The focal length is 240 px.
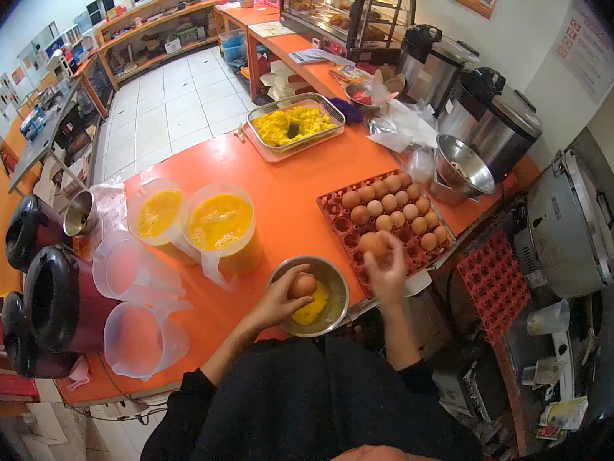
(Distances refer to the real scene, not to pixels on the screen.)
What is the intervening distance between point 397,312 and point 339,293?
0.164 metres

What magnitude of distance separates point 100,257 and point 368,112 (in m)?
0.936

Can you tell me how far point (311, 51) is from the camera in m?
1.023

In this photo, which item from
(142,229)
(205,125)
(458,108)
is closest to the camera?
(142,229)

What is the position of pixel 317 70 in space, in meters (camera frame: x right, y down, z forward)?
(0.056, -0.808, 0.991)

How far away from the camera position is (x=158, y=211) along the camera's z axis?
396 mm

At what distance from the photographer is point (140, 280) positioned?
12.89 inches

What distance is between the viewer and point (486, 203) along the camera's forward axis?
2.383ft

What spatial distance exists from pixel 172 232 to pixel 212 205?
9.3 centimetres

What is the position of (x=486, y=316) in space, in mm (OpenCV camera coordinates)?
(544, 260, 525)

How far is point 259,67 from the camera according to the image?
1.684 m

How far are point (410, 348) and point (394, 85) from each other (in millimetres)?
935

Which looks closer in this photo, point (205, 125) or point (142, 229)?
point (142, 229)

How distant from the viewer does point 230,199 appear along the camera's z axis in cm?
42.5

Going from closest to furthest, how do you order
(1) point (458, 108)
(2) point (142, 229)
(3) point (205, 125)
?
(2) point (142, 229)
(1) point (458, 108)
(3) point (205, 125)

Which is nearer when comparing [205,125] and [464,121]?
[464,121]

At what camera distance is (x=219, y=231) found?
39.6cm

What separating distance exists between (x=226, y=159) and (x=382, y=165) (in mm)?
1268

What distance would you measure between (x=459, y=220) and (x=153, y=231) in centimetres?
87.3

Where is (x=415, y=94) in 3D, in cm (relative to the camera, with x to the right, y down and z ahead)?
(47.8, -59.2, 82.5)

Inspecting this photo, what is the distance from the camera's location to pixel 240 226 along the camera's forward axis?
1.340 ft

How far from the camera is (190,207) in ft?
1.333

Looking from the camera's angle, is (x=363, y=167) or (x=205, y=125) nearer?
(x=363, y=167)
